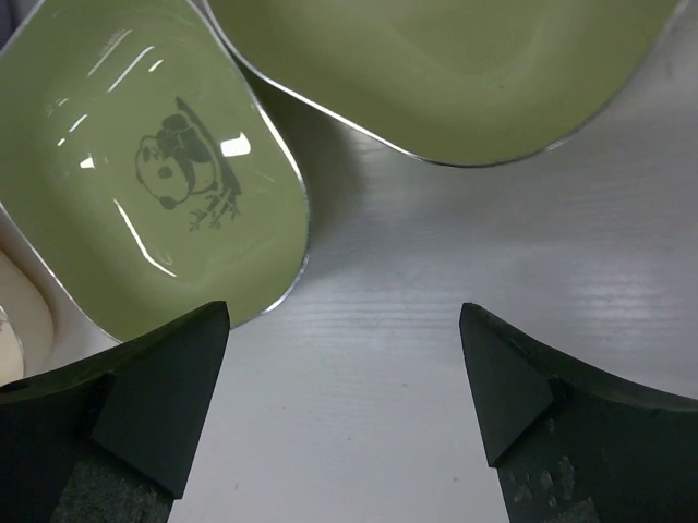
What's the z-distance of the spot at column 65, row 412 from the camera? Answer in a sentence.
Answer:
The depth of the spot at column 65, row 412 is 6.8 cm.
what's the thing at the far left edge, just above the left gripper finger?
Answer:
It's a cream or pale pink rounded object, only partly in view, possibly a cup or bowl.
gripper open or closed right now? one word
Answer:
Open
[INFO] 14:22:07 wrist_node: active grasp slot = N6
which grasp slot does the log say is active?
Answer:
N6
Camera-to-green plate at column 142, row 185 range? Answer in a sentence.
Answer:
The distance between the lens and the green plate at column 142, row 185 is 21.6 cm.
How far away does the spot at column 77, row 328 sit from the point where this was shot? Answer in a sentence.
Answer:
From the viewpoint of this photo, the spot at column 77, row 328 is 26.7 cm away.
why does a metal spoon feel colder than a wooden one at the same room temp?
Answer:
Metal conducts heat away from your hand faster than wood does.
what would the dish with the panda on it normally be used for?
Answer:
Holding or serving food
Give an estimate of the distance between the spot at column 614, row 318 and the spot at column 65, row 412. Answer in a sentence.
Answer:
The direct distance between the spot at column 614, row 318 and the spot at column 65, row 412 works out to 18.4 cm.
